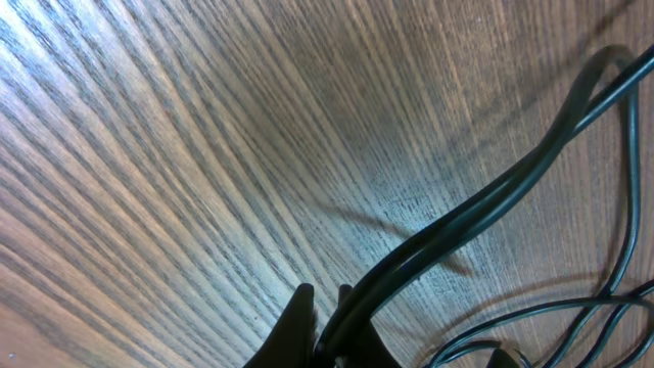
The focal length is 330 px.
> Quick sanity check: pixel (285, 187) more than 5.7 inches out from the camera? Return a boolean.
False
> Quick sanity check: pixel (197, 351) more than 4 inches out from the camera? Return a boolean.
True
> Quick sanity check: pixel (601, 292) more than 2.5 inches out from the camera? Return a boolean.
True
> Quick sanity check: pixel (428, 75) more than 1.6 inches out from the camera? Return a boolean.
True
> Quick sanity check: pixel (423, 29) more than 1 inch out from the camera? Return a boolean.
True
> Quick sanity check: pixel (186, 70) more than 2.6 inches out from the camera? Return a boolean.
True
